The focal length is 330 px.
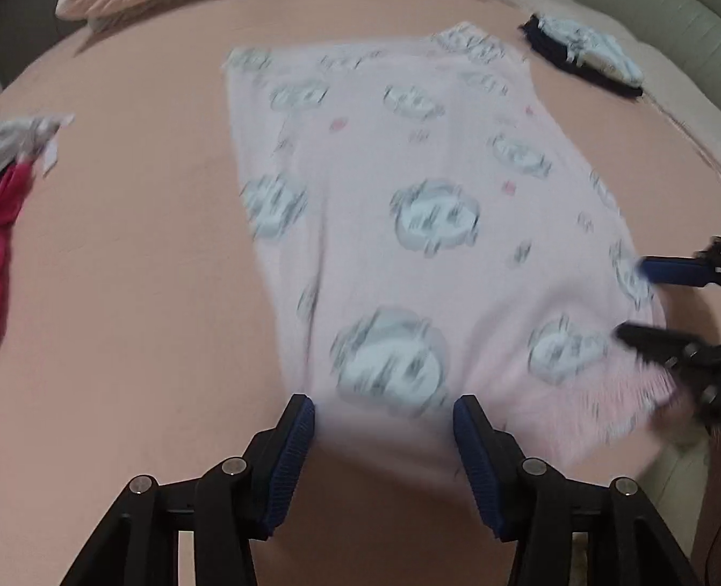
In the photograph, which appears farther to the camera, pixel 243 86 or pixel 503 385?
pixel 243 86

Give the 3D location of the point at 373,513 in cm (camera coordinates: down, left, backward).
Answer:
(8.7, -0.4, -11.0)

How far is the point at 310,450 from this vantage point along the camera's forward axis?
11.8cm

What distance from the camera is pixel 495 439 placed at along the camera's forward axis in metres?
0.09

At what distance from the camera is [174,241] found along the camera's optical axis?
0.16 m

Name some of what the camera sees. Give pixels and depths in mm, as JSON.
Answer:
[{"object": "peach bed sheet", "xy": [133, 283], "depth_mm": 146}, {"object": "pale pink garment", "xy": [429, 229], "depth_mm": 158}]

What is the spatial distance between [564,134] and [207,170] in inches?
11.35

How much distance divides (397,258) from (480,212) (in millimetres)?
56

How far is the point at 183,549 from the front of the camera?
0.09 metres

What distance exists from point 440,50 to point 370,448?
37.6cm

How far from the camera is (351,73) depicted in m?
0.24

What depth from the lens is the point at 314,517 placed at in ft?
0.35

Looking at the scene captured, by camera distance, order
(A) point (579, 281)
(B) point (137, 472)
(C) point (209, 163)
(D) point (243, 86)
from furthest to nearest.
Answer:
(D) point (243, 86)
(C) point (209, 163)
(A) point (579, 281)
(B) point (137, 472)

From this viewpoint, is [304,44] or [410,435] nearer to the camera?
[410,435]

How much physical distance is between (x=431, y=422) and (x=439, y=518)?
4.3 centimetres

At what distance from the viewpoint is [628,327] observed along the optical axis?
124 millimetres

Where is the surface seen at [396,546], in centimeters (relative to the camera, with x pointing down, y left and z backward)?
(10.2, -1.3, -10.4)

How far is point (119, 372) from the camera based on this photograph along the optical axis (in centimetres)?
12.5
